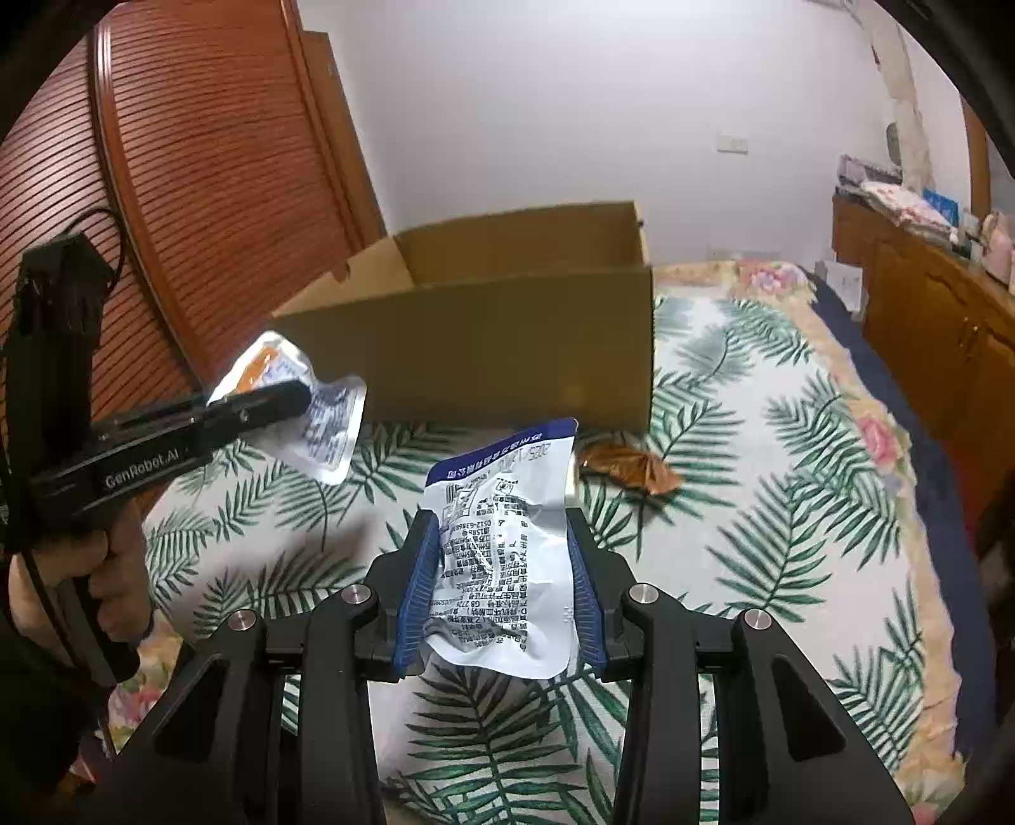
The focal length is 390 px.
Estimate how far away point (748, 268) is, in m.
1.021
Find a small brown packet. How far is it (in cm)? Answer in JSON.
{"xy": [632, 468], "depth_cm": 22.7}
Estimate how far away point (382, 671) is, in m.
0.065
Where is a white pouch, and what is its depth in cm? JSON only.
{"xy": [502, 605], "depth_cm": 9.7}
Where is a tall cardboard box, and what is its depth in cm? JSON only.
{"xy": [512, 319], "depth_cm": 23.5}
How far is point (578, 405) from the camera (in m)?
0.270
